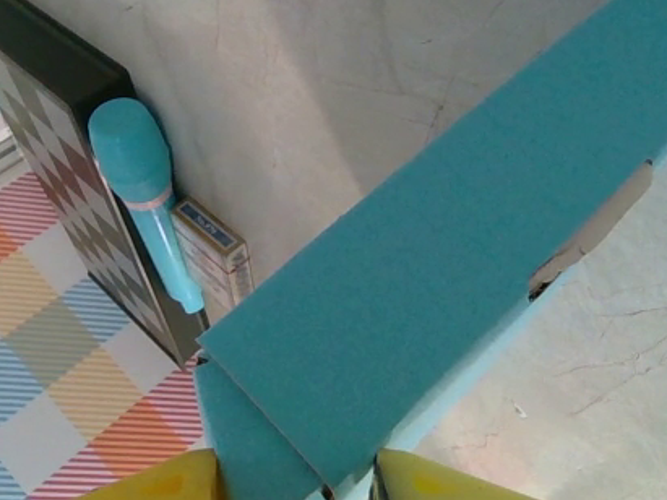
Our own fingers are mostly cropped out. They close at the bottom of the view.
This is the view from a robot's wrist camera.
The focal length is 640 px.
Compared with the fingertips, the small card pack at 211,242 sits off to the side by 0.053 metres left.
Measured against the claw, the turquoise pen at 142,176 lies left.
The forward offset of the small card pack at 211,242 from the gripper's fingertips along the gripper's pointing direction is 0.311 metres.
The turquoise pen at 142,176 lies at roughly 0.400 metres from the camera.
